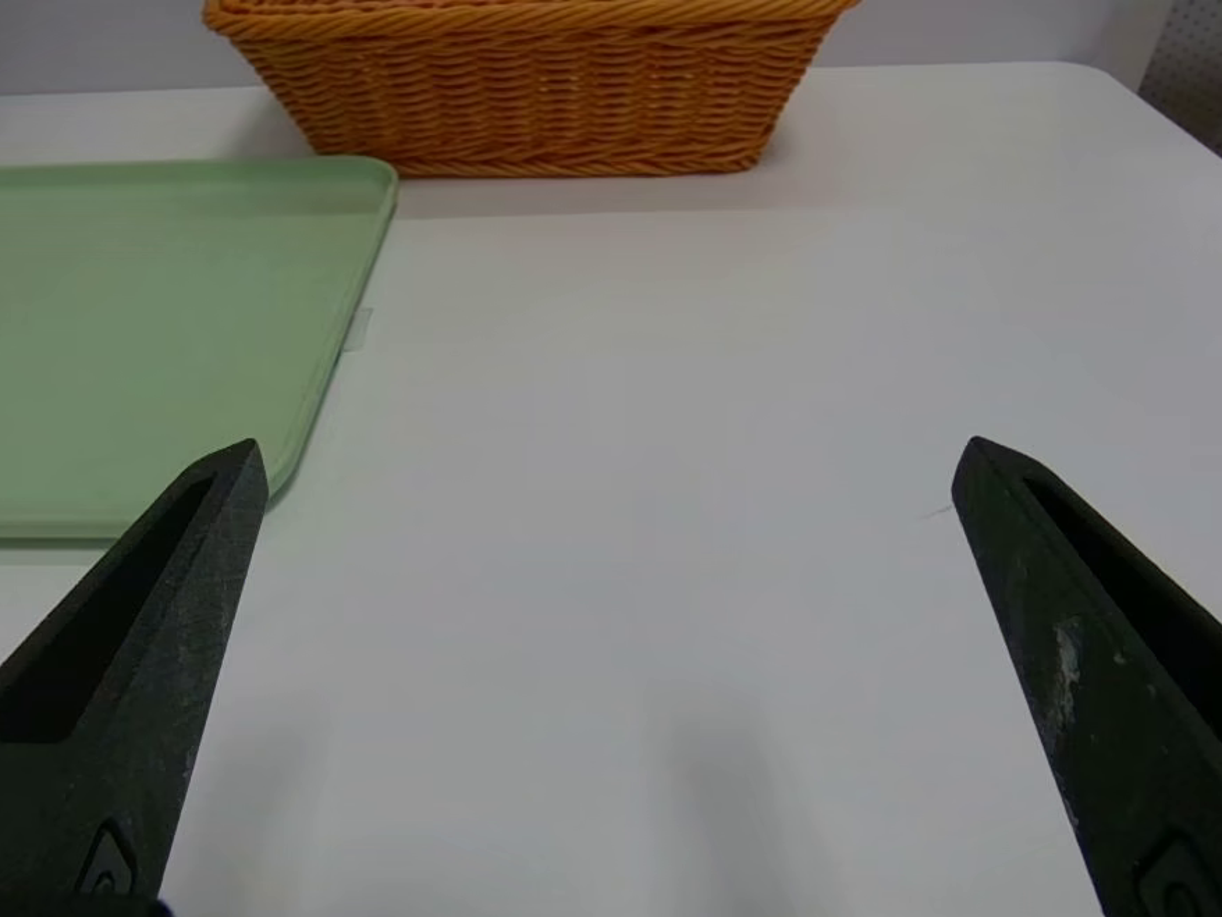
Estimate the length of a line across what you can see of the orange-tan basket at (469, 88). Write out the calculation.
Real size ≈ 23.9 cm
Opposite edges: (270, 88), (792, 88)
Size in pixels = 792 − 270 = 522 px
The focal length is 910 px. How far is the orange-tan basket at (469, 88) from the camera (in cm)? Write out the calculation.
Distance from the camera = focal length × real size / size in pixels = 910 × 23.9 / 522 = 41.7 cm
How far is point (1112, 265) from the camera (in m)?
0.36
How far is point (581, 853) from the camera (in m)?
0.19
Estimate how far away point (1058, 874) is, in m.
0.18
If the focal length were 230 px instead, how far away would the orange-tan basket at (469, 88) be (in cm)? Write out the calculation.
Distance from the camera = focal length × real size / size in pixels = 230 × 23.9 / 522 = 10.5 cm
